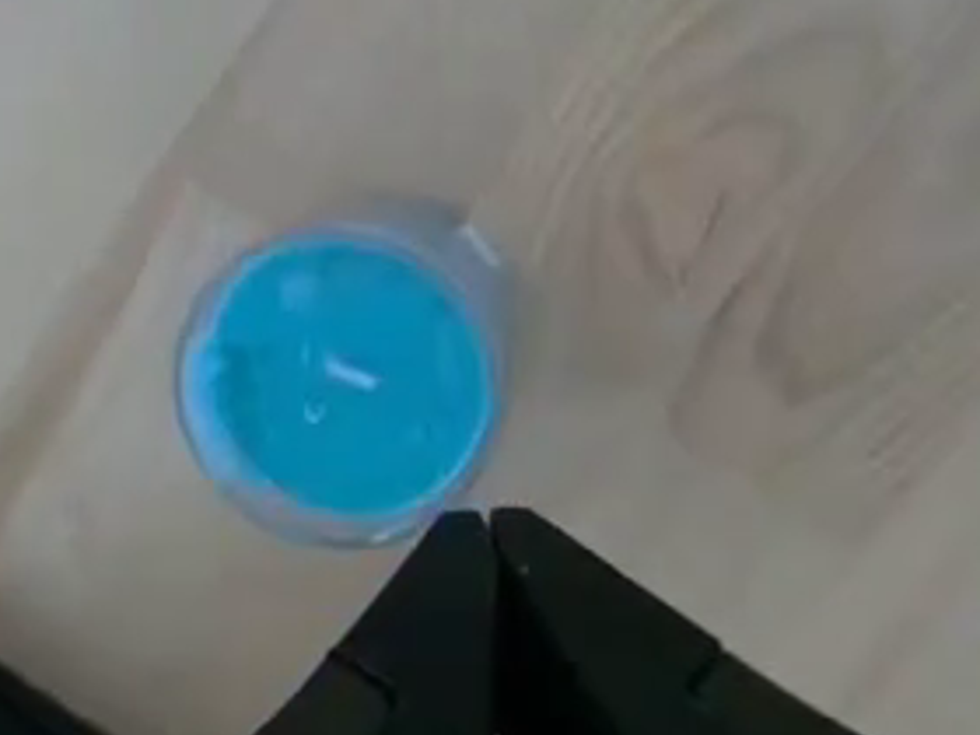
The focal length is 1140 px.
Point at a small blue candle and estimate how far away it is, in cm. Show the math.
Location: (341, 369)
Edge pixels: (180, 383), (495, 383)
Size in the image = 495 - 180 = 315 px
Actual size ≈ 5.2 cm
Distance = focal length · actual size / size in the image = 1140 · 5.2 / 315 = 18.8 cm
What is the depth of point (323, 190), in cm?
21.4
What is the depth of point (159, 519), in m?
0.245
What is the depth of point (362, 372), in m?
0.183
